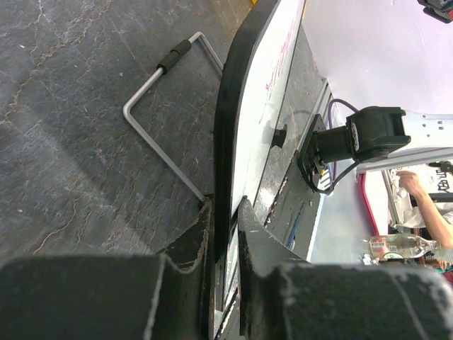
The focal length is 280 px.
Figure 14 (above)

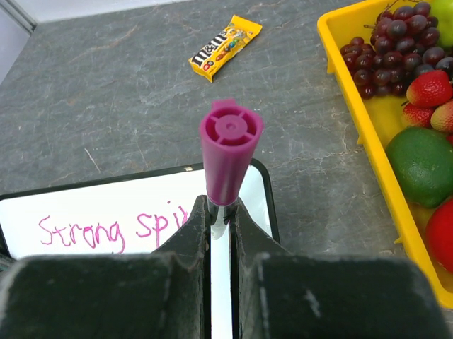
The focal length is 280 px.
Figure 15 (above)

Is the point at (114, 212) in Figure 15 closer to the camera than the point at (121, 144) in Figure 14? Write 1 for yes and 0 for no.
0
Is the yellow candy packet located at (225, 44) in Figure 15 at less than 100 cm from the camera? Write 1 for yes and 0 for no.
1
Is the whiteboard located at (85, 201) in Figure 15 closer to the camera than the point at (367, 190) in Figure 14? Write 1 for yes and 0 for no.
1
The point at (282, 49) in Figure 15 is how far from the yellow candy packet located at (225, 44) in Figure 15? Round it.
approximately 10 cm
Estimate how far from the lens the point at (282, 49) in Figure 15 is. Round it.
approximately 46 cm
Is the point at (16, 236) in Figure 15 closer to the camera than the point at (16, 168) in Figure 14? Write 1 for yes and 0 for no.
0
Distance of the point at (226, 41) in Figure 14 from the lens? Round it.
approximately 34 cm
